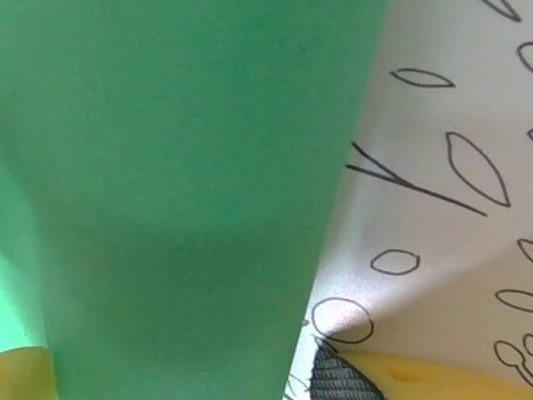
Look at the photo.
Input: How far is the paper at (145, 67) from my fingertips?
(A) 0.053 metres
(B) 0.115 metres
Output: A
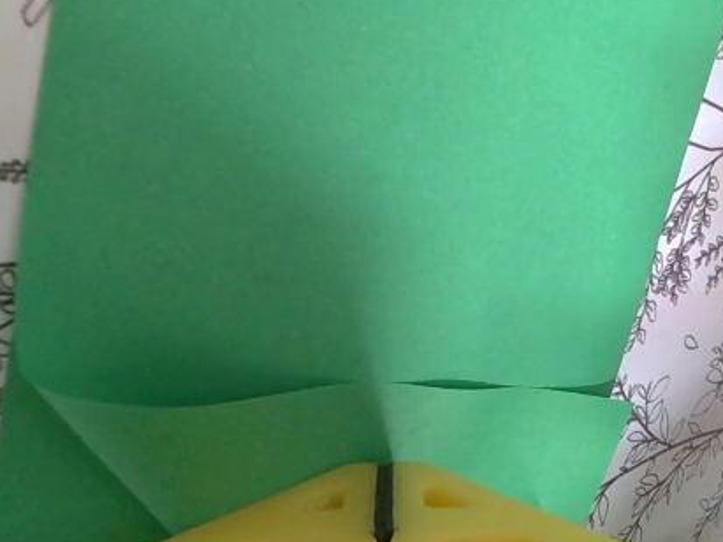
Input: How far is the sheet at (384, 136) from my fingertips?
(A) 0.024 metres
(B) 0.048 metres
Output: B
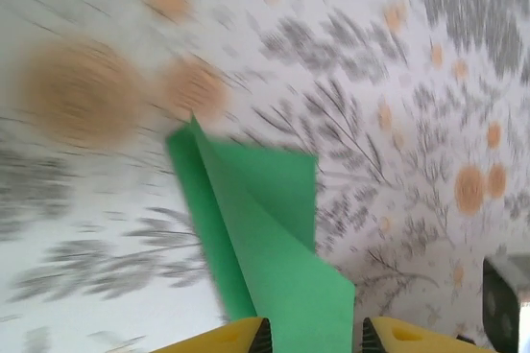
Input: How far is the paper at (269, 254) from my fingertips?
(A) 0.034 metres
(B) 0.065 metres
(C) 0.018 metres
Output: B
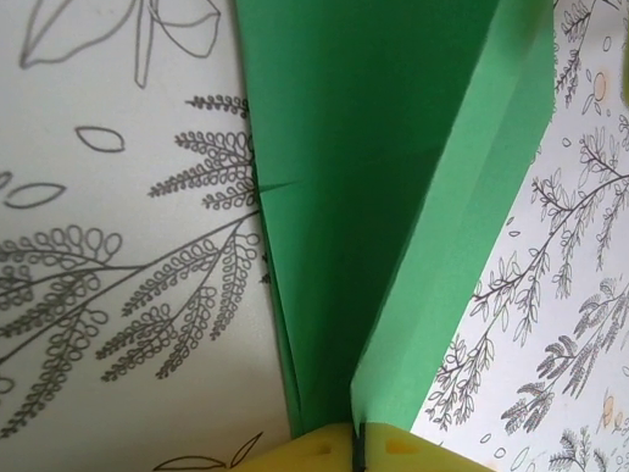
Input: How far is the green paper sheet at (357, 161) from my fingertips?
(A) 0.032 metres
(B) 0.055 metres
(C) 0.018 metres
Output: B
